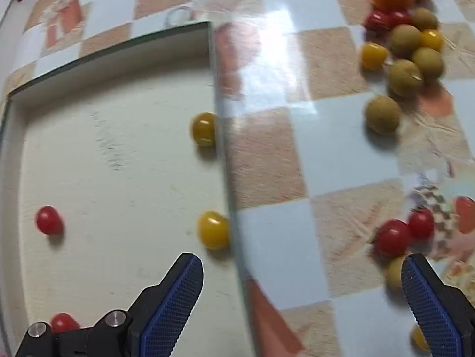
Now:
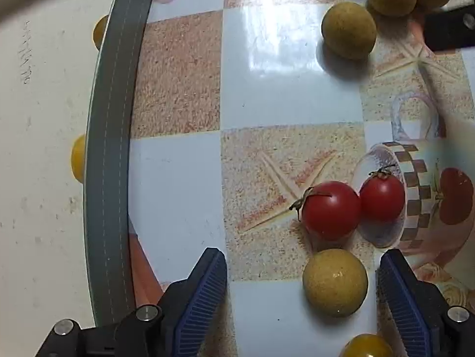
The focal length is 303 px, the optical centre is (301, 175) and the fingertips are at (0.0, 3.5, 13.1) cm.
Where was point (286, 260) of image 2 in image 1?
[367, 276]
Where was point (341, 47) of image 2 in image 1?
[380, 130]
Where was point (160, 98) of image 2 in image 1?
[255, 178]
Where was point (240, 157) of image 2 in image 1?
[326, 213]
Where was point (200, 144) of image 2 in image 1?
[294, 208]
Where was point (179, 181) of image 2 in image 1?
[284, 236]
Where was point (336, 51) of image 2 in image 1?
[377, 132]
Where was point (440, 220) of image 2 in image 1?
[459, 232]
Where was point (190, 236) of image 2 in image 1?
[298, 273]
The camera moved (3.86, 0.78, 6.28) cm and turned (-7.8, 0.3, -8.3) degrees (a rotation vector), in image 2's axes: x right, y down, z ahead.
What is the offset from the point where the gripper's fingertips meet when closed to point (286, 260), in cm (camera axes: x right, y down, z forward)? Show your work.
Same point in image 1: (367, 276)
Lens distortion: small
Without the rotation = (367, 276) rotated by (7.8, -0.3, 8.3) degrees = (351, 240)
Shift in x = 351 - 286 = 65 px
Pixels from centre = 351 - 301 = 50 px
Depth = (focal length × move right - pixels from centre × move ahead) / shift = (303 × 3.86 - 50 × 6.28) / 65 = (1169.58 - 314) / 65 = 855.58 / 65 = 13.2 cm
Right of the camera = (x - centre x) × depth / focal length = (286 - 301) × 13.2 / 303 = -0.7 cm
Down from the camera = (y - centre y) × depth / focal length = (260 - 175) × 13.2 / 303 = 3.7 cm
From the fingertips = (right, down, depth) - fingertips = (-0.7, 3.7, 13.2) - (0.0, 3.5, 13.1) = (-0.7, 0.2, 0.1) cm
Between the fingers? yes
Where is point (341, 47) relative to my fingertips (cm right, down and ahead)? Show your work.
Same point in image 1: (380, 130)
Lens distortion: too large to triangulate
Estimated depth ≈ 12.2 cm
Right of the camera ≈ 1.7 cm
Down from the camera ≈ -5.5 cm
From the fingertips = (right, down, depth) - fingertips = (1.7, -5.5, 12.2) - (0.0, 3.5, 13.1) = (1.7, -9.0, -0.9) cm
Between the fingers? no
